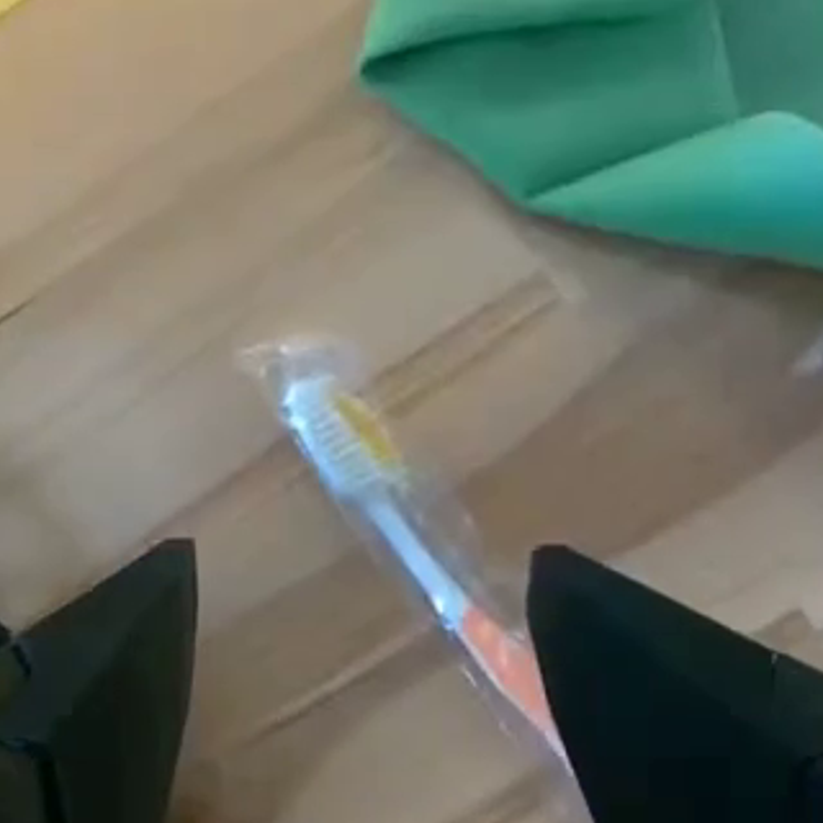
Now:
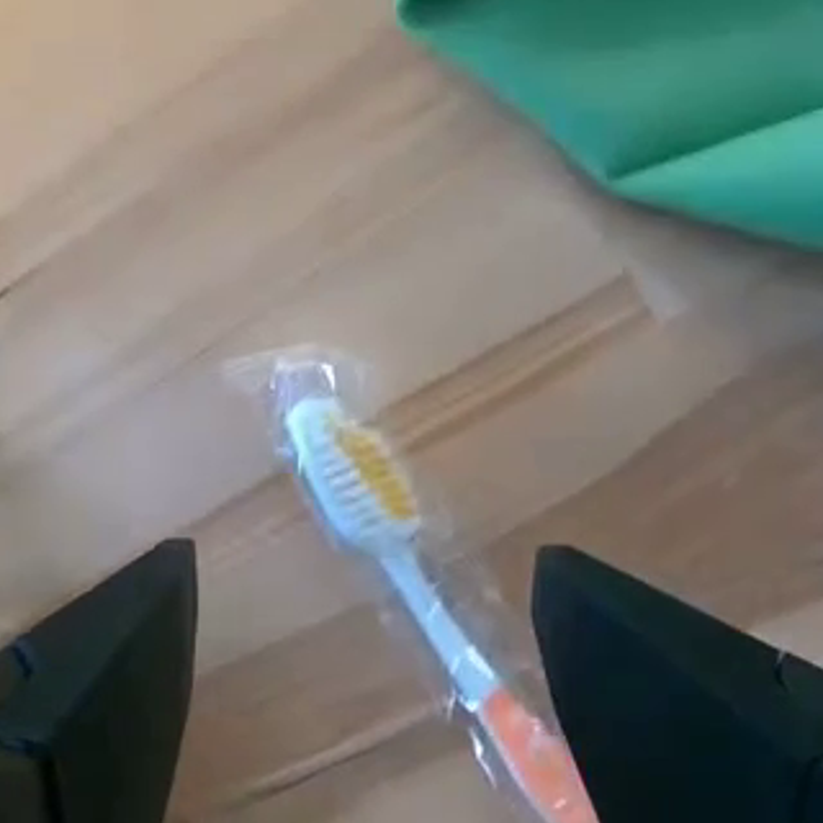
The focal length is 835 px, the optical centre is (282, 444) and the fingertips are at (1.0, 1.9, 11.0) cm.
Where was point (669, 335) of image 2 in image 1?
[578, 315]
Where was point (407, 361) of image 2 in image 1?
[384, 342]
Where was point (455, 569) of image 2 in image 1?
[433, 508]
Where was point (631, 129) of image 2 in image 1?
[535, 161]
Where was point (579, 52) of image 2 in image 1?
[495, 105]
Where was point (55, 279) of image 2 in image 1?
[65, 293]
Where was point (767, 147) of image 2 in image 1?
[634, 174]
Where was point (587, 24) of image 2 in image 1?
[500, 85]
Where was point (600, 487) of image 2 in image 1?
[538, 434]
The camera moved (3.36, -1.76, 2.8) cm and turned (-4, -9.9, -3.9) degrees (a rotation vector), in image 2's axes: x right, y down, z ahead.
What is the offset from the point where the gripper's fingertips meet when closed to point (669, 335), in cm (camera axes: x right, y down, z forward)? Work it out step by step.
In image 1: (578, 315)
Lens distortion: small
Corrected for the turn = (578, 315) rotated by (4, 9.9, 3.9) degrees = (770, 269)
Disparity in x = 770 - 669 = 101 px
Pixels from centre = 770 - 282 = 488 px
Depth = (focal length * move right - pixels from centre * move ahead) / disparity = (835 * 3.36 - 488 * 2.8) / 101 = (2805.6 - 1366.4) / 101 = 1439.2 / 101 = 14.2 cm
Right of the camera = (x - centre x) * depth / focal length = (669 - 282) * 14.2 / 835 = 6.6 cm
Down from the camera = (y - centre y) * depth / focal length = (335 - 444) * 14.2 / 835 = -1.9 cm
Offset = (right, down, depth) - fingertips = (6.6, -1.9, 14.2) - (1.0, 1.9, 11.0) = (5.6, -3.8, 3.2) cm
If I closed now, would that point be between the fingertips? no
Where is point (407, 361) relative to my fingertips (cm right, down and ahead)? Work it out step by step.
In image 1: (384, 342)
Lens distortion: small
Corrected for the turn = (384, 342) rotated by (4, 9.9, 3.9) degrees = (546, 290)
Disparity in x = 546 - 407 = 139 px
Pixels from centre = 546 - 282 = 264 px
Depth = (focal length * move right - pixels from centre * move ahead) / disparity = (835 * 3.36 - 264 * 2.8) / 139 = (2805.6 - 739.2) / 139 = 2066.4 / 139 = 14.9 cm
Right of the camera = (x - centre x) * depth / focal length = (407 - 282) * 14.9 / 835 = 2.2 cm
Down from the camera = (y - centre y) * depth / focal length = (361 - 444) * 14.9 / 835 = -1.5 cm
Offset = (right, down, depth) - fingertips = (2.2, -1.5, 14.9) - (1.0, 1.9, 11.0) = (1.2, -3.4, 3.9) cm
If I closed now, would that point be between the fingertips? no
